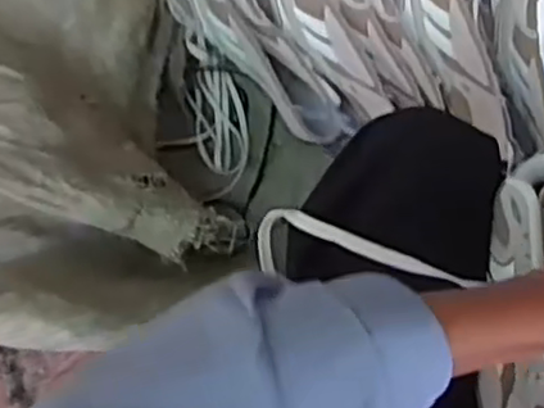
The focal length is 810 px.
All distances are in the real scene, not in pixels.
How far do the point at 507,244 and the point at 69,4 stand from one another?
510mm

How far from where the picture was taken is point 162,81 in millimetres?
891

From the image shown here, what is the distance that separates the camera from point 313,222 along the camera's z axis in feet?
1.643

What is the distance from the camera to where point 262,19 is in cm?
77.6

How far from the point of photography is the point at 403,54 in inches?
29.78

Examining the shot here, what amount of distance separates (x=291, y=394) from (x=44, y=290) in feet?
1.452

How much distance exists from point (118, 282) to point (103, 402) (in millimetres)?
488

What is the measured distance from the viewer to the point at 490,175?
504 millimetres

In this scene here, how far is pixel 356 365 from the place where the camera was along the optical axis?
319 millimetres

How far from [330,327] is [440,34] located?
47.3 cm

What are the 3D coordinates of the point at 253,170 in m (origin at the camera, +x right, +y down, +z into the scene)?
(-0.017, -0.036, 0.884)

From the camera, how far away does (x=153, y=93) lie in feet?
2.784

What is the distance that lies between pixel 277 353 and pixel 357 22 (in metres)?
0.495

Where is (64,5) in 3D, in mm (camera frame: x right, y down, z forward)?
(-184, -181, 794)

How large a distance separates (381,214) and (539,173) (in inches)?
4.06

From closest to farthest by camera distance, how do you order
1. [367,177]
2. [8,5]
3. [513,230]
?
[513,230] → [367,177] → [8,5]

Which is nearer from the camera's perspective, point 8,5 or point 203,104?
point 8,5

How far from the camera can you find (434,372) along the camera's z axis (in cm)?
33.5

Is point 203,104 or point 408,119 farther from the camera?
point 203,104

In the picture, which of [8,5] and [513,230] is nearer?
[513,230]

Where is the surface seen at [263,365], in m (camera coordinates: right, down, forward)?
(-0.002, 0.061, 0.309)

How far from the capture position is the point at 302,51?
0.791 meters

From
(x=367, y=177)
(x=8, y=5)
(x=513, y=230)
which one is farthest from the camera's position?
(x=8, y=5)
